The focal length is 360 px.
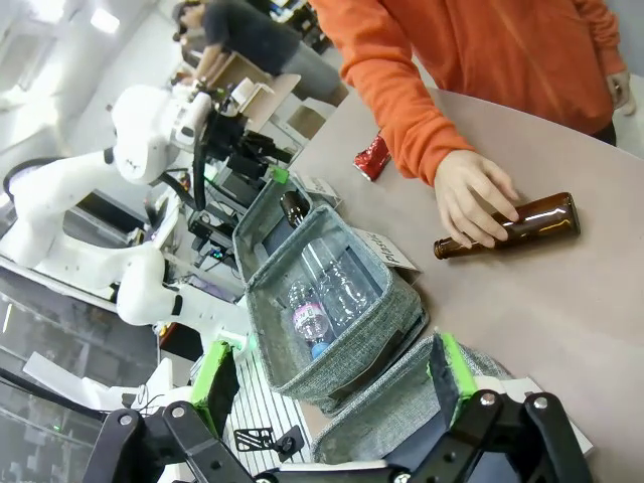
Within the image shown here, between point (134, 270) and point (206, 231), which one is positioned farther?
point (206, 231)

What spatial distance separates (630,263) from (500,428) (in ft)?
1.135

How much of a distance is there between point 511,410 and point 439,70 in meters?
0.693

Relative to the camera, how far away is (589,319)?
30.7cm

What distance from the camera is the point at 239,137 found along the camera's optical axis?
2.010ft

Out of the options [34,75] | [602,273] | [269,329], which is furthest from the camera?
[34,75]

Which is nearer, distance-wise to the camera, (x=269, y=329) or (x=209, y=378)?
(x=209, y=378)

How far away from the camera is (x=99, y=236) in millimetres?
4310

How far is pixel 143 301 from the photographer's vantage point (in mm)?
856

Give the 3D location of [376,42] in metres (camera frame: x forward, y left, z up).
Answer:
(0.541, -0.090, 0.346)

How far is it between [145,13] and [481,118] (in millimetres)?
5276

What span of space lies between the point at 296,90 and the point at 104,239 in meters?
3.552

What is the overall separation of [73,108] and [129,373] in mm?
3713

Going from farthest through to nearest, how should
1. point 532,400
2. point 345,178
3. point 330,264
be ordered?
point 345,178 > point 330,264 > point 532,400

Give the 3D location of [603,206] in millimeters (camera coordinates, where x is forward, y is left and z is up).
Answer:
(342, -332, 50)

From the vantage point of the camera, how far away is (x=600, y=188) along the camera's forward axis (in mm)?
353

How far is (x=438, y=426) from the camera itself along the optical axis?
0.373m

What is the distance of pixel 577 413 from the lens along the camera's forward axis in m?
0.272

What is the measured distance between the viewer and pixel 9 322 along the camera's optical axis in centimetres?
294.1

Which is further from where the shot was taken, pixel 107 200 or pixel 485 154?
pixel 107 200

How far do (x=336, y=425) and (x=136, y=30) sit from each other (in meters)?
5.618

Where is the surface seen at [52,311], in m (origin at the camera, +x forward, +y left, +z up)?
(3.540, 3.277, -0.753)

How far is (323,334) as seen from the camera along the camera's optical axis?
0.571 m
